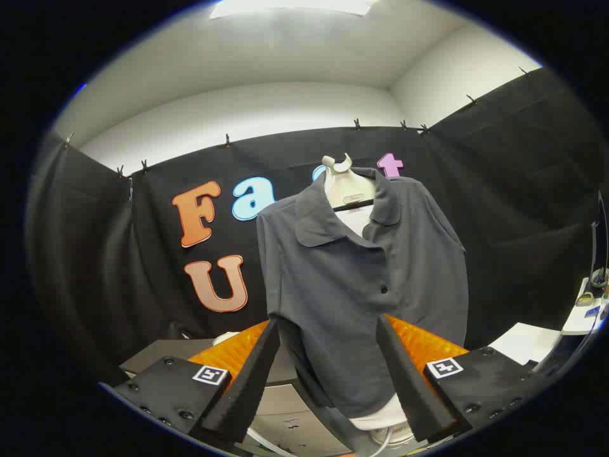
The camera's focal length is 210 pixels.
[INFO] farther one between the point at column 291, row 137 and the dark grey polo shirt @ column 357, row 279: the point at column 291, row 137
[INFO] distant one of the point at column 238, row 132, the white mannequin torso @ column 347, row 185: the point at column 238, row 132
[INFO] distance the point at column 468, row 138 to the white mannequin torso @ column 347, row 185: 49.7 inches
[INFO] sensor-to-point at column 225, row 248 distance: 41.3 inches
